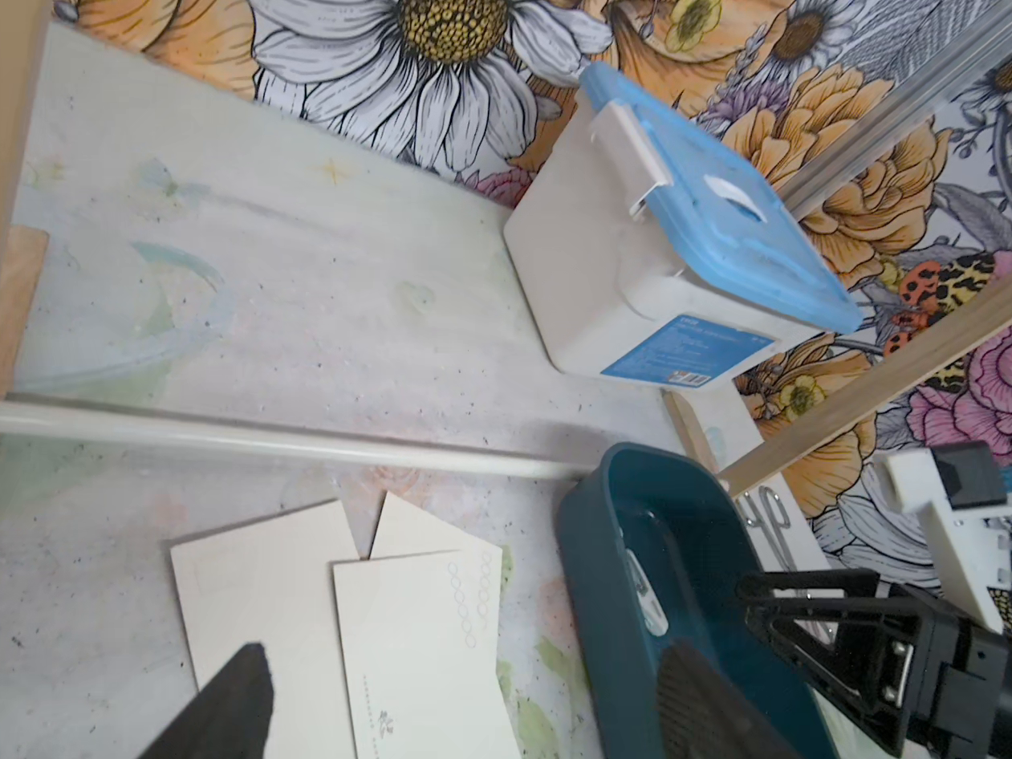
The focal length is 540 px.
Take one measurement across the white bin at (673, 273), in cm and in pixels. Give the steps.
Actual span ≈ 31.3 cm
Edge pixels: (534, 183), (779, 350)
Span in pixels = sqrt((779 - 534)^2 + (350 - 183)^2) = 297 px
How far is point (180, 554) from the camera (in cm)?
25.9
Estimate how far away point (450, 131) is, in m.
0.595
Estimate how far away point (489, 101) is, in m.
0.577
